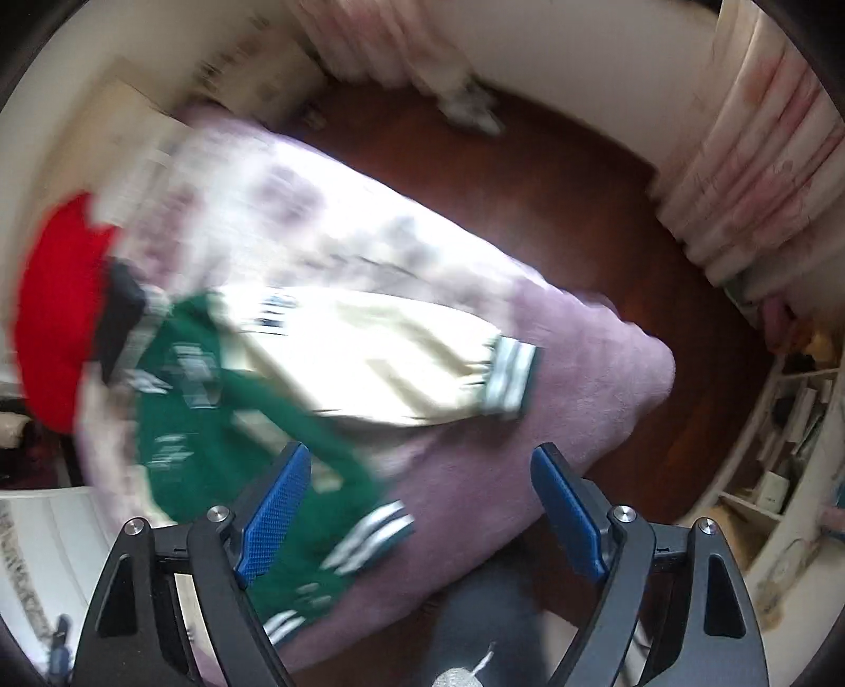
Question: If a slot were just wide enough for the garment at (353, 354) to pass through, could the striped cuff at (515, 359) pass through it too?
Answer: Yes.

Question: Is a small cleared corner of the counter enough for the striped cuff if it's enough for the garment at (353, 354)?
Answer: Yes.

